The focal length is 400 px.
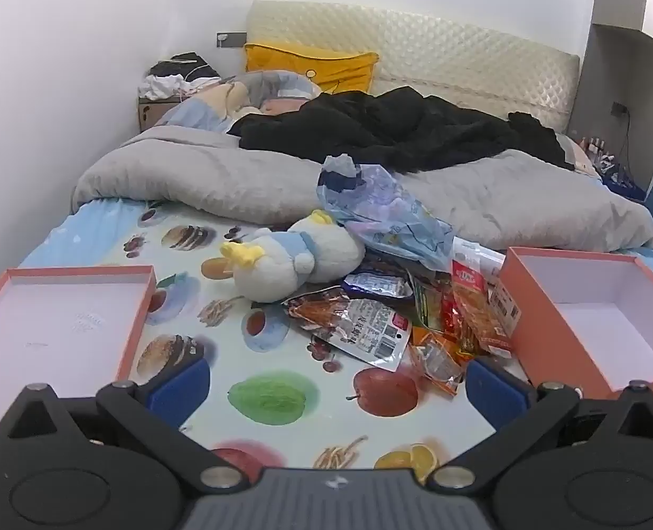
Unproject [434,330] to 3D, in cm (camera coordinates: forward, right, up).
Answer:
(56.6, 15.8, -9.6)

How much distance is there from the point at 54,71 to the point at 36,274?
96.4 cm

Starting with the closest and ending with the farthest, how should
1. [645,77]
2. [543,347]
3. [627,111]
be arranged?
[543,347] → [645,77] → [627,111]

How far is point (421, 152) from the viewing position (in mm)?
938

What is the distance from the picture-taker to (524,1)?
161.4 cm

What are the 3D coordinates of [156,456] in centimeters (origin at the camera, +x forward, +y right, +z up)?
(6.5, -3.3, -3.7)

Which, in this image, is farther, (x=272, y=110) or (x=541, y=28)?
(x=541, y=28)

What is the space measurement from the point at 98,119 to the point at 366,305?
59.01 inches

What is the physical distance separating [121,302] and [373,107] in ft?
2.612

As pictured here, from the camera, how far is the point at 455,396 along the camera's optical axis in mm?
480

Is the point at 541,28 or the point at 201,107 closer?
the point at 201,107

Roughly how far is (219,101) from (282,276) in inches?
43.98

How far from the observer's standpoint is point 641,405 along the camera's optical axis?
0.070 m

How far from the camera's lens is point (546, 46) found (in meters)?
1.684

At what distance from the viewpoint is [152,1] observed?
1.544 metres

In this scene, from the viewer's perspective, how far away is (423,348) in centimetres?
51.5

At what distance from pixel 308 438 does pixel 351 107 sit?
840 mm

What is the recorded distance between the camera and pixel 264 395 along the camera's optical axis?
1.516ft

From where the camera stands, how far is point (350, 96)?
1.148 meters

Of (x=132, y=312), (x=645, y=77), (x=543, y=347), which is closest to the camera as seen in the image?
(x=543, y=347)

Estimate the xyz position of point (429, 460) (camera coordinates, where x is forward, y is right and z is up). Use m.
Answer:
(0.398, 0.115, -0.220)

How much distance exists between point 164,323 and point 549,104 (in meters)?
2.198

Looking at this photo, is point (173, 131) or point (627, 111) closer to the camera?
point (173, 131)
